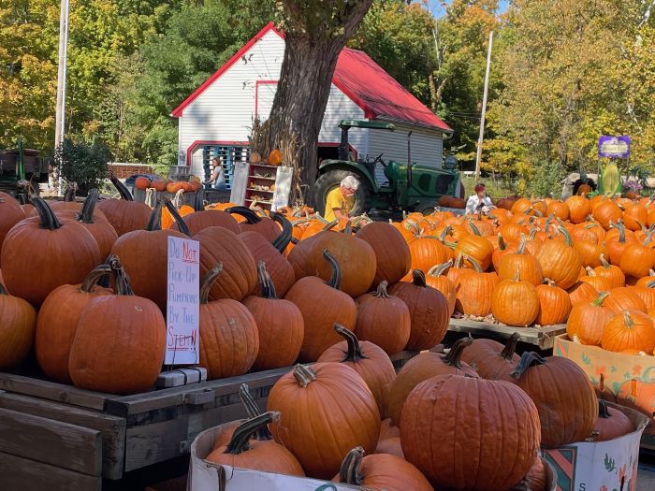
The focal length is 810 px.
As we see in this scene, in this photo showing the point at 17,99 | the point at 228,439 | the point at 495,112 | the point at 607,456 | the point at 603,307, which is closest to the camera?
the point at 228,439

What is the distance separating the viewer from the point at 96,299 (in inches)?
108

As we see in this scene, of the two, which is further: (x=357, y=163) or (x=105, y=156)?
(x=105, y=156)

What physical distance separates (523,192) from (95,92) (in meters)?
23.7

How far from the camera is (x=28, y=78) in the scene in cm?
3550

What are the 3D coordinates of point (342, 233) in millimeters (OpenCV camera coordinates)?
(82, -65, 4324)

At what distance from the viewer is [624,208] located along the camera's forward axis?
941 cm

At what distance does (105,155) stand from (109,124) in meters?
24.2

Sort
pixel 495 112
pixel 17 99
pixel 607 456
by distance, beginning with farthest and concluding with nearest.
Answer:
pixel 495 112, pixel 17 99, pixel 607 456

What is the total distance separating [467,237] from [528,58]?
2982cm

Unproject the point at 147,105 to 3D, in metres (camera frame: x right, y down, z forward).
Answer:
(-8.43, -6.57, 37.94)

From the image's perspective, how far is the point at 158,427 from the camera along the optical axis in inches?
104

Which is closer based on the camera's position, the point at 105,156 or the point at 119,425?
the point at 119,425

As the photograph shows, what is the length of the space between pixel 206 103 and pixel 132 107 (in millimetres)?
9825

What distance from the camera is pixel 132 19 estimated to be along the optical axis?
4600 cm

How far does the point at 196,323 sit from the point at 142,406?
0.44 m

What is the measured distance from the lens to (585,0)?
102 ft

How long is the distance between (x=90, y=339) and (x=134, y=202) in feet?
4.51

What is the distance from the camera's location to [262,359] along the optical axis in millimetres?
3412

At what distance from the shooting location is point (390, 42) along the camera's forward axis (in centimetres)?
4275

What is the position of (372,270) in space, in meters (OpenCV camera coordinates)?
(0.24, 0.13, 4.20)

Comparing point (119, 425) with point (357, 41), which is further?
point (357, 41)

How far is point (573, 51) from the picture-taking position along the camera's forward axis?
3030cm
